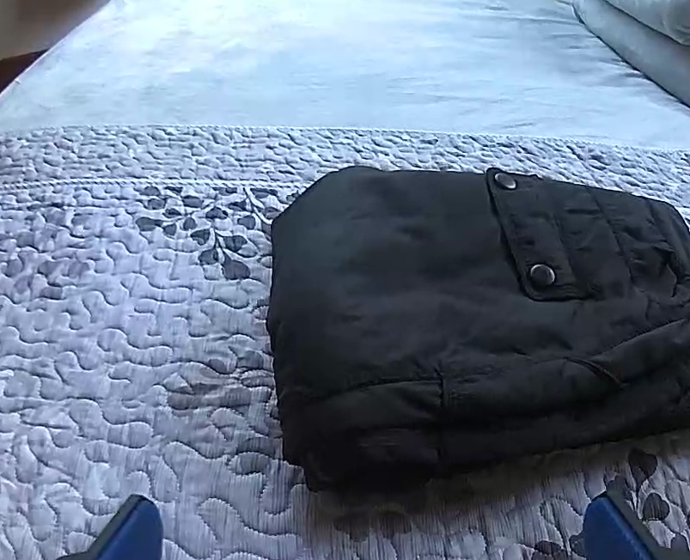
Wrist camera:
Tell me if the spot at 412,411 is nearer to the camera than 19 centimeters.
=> No.
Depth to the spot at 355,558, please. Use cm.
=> 26.3 centimeters.
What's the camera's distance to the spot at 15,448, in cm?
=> 29.5 centimeters.
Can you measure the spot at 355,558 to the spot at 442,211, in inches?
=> 9.3 inches.
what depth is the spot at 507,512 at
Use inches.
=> 11.4 inches.
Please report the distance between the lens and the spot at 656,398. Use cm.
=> 29.0 centimeters.
